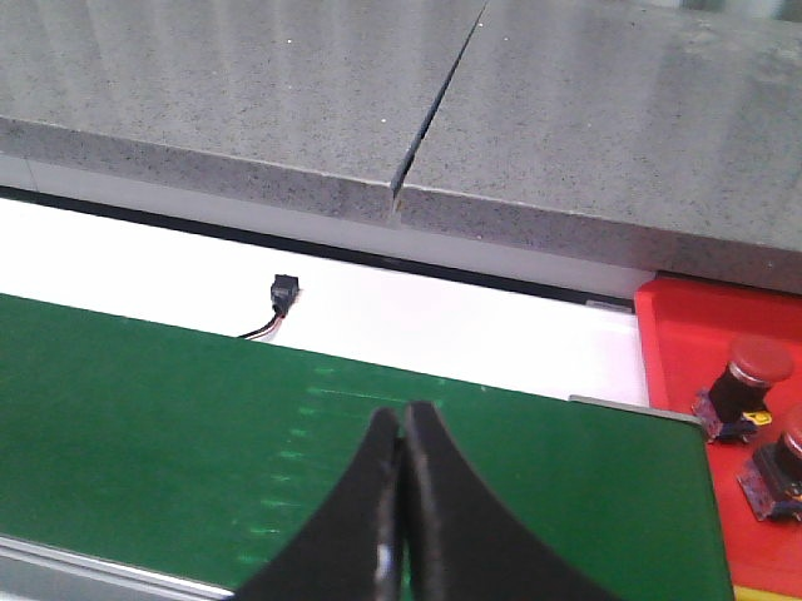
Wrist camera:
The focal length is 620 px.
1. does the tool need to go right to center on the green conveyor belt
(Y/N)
N
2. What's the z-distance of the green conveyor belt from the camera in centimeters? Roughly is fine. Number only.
33
